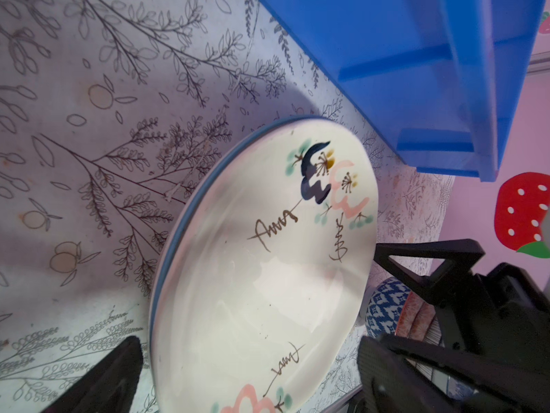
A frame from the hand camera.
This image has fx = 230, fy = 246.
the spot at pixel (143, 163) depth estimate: 0.110 m
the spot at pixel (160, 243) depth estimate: 0.122 m
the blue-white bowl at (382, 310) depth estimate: 0.302 m
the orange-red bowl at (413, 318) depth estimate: 0.276 m
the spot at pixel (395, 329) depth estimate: 0.283 m
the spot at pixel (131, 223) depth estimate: 0.110 m
